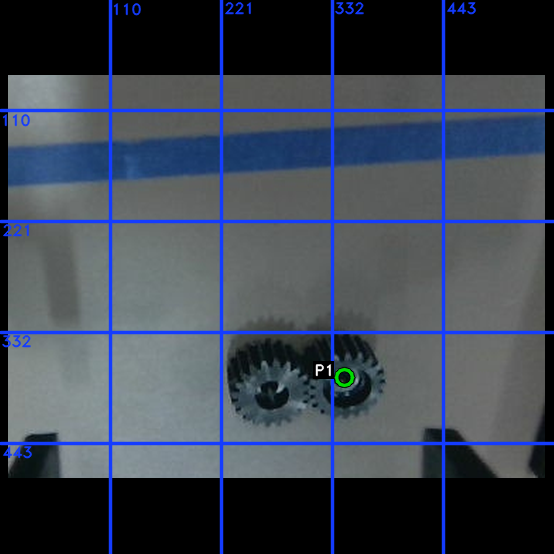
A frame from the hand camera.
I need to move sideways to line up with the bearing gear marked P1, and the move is 3.0cm right.
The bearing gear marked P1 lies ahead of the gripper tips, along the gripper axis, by 2.0cm.
